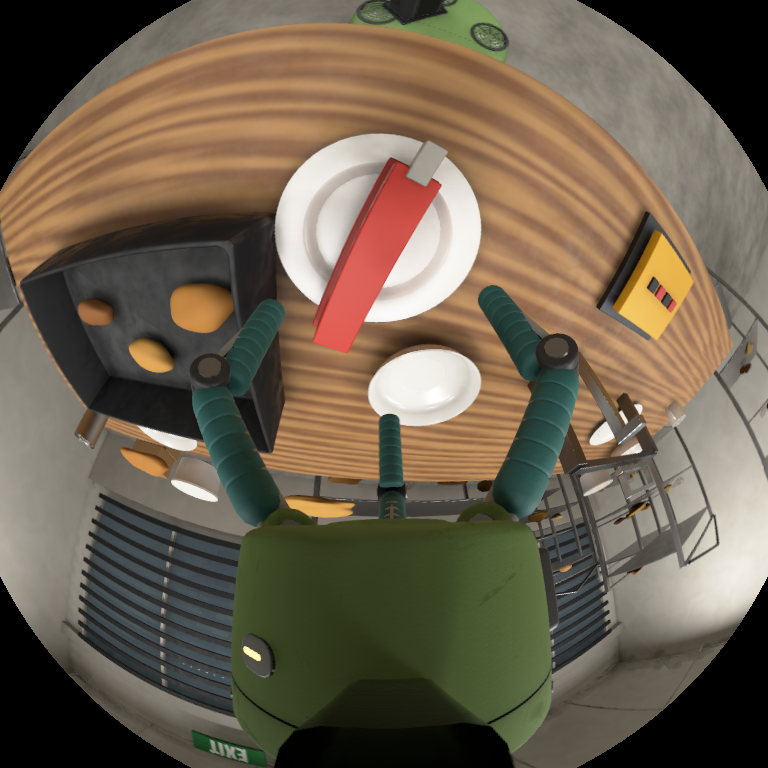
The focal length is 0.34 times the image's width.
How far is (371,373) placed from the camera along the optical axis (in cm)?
47.7

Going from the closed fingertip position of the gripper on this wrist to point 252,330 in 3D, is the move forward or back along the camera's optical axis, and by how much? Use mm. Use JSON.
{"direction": "back", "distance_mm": 42}

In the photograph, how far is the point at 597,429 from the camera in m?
0.677

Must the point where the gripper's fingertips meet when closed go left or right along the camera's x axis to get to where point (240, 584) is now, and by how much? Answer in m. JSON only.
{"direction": "left", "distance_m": 0.029}

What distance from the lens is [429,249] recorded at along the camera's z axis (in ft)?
0.999

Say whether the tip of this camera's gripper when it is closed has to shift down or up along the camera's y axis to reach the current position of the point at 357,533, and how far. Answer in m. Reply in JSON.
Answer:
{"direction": "down", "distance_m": 0.040}

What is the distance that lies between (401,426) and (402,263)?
1.283 feet

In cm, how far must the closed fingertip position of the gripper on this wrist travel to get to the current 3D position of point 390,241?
13.7

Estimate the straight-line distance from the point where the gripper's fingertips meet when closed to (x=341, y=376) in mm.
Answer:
360

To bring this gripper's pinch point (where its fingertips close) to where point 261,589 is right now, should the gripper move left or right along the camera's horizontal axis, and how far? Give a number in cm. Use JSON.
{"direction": "left", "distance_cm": 2.1}

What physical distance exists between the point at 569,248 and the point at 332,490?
3173mm

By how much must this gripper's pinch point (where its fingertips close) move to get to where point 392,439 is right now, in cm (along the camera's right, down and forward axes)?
(0.5, 5.0, 2.3)

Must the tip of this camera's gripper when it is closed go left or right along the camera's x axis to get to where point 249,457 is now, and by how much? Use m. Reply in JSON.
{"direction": "left", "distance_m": 0.035}

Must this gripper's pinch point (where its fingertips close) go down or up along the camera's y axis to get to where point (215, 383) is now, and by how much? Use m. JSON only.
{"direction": "down", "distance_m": 0.017}

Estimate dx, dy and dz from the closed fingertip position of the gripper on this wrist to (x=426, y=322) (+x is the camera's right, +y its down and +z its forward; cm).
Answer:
(6.7, -8.0, 26.8)

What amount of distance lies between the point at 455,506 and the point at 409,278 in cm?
172.6

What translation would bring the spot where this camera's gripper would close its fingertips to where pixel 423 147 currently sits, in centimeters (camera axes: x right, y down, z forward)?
(3.2, -17.3, 1.6)

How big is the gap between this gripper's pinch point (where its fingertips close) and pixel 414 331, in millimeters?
293

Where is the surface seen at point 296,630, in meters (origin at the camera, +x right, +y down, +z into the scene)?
(-0.013, 0.037, 0.024)

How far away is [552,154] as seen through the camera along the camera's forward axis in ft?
0.618
